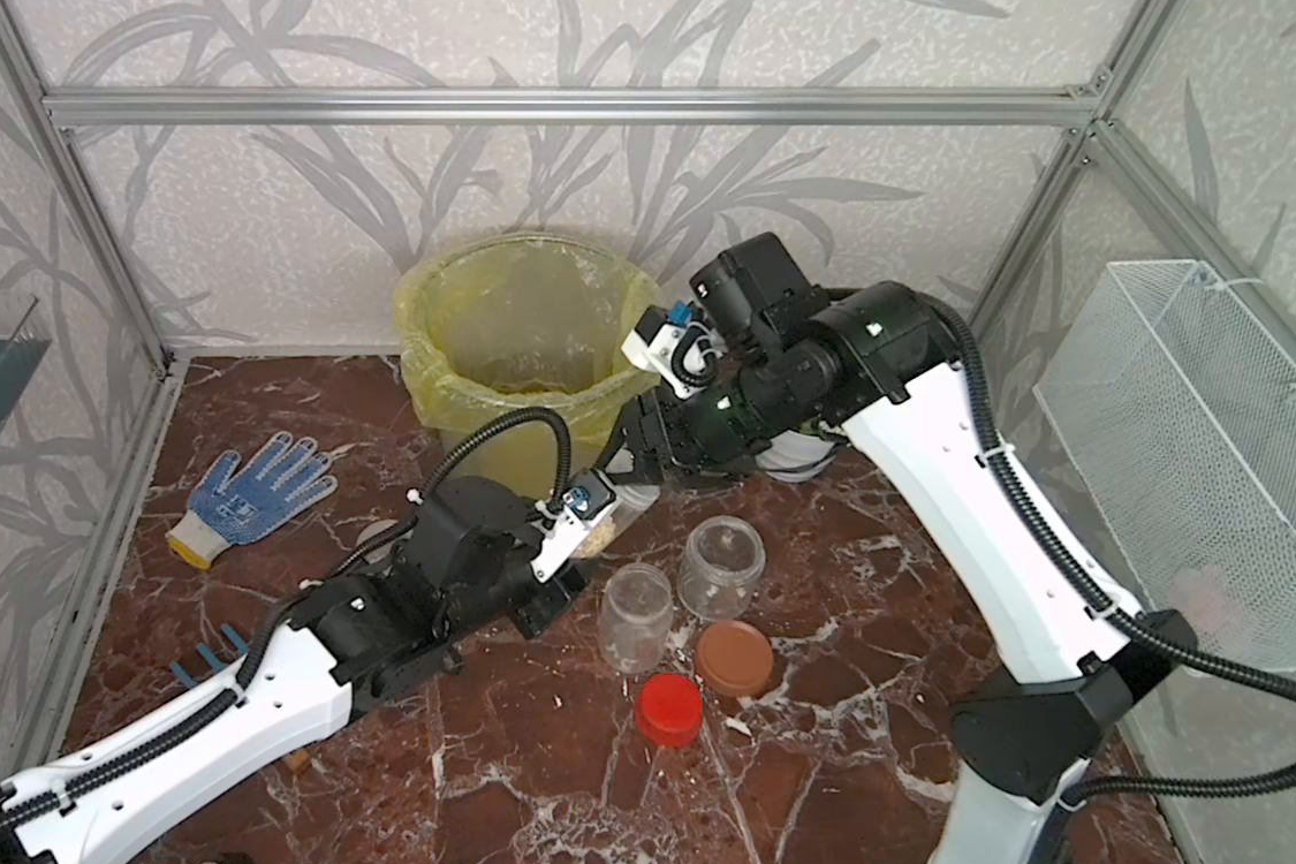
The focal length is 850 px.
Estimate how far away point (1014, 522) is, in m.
0.47
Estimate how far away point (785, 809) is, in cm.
83.8
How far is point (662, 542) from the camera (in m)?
1.03
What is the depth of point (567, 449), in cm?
61.0
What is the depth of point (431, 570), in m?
0.56
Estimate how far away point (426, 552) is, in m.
0.56
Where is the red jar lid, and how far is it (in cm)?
(669, 709), 88.6 cm
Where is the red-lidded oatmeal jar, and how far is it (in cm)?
(634, 615), 84.2 cm
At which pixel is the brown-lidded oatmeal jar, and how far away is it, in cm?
(718, 573), 89.1 cm
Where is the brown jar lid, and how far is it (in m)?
(733, 660), 0.921 m
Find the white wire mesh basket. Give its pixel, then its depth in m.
(1279, 509), 0.624 m
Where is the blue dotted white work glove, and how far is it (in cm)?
(232, 508), 105.9 cm
